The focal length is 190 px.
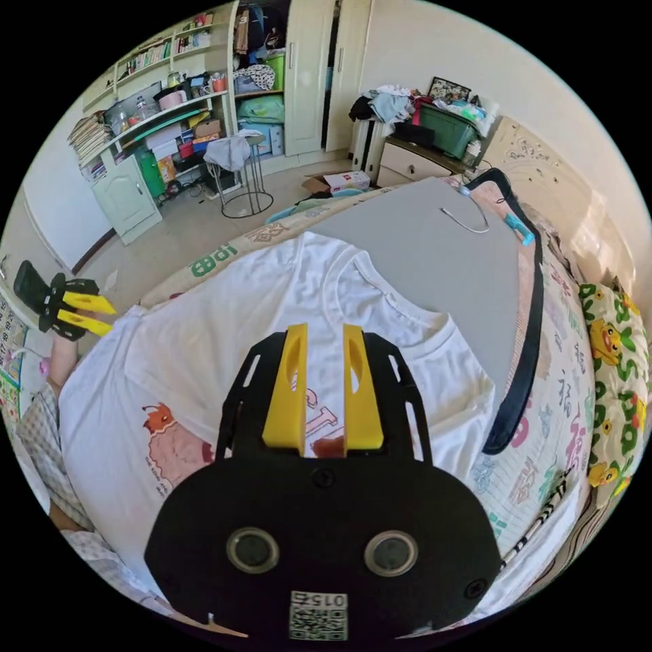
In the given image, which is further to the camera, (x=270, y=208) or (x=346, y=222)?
(x=270, y=208)

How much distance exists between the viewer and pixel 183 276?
33.8cm

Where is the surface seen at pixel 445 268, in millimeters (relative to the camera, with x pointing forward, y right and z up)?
(376, 279, 140)

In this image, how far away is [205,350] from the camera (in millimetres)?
255

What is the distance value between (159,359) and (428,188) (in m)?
1.003

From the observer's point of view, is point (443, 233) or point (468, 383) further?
point (443, 233)

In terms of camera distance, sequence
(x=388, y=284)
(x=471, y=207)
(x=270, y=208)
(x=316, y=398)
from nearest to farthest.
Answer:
(x=316, y=398) → (x=388, y=284) → (x=471, y=207) → (x=270, y=208)

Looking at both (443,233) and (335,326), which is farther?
(443,233)

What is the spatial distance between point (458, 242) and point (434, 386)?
1.418 feet

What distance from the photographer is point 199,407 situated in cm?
21.9

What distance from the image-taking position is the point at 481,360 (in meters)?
0.284

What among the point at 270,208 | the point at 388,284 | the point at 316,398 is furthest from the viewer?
the point at 270,208

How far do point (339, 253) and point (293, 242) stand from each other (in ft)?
0.314

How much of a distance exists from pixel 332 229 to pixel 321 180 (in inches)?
50.05

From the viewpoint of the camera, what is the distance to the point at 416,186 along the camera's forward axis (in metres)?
0.586

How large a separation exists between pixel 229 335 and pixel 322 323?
144 millimetres

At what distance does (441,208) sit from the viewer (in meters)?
0.520

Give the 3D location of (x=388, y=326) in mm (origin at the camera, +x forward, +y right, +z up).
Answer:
(300, 104, 6)

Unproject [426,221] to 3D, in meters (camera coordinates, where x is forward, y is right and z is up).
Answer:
(0.460, 0.298, 0.313)

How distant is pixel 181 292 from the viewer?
31.1 centimetres

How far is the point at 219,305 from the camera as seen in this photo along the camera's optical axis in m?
0.288

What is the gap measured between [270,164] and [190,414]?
2.365 metres

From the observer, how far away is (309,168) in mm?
1720
